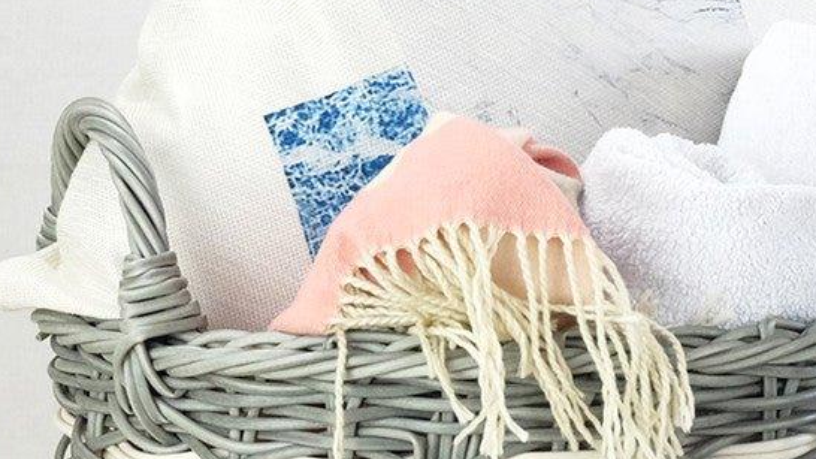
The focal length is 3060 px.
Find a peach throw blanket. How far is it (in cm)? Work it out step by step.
Pixel: (501, 296)
Edge pixels: (363, 189), (677, 438)
Apparent span = sqrt((677 - 363)^2 + (438 - 189)^2) = 401 px
Real span: about 17.1 cm
Distance = focal length * real span / apparent span = 3060 * 17.1 / 401 = 130.5 cm
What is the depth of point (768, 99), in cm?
145.8
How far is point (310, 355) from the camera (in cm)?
132.9
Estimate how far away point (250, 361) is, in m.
1.33
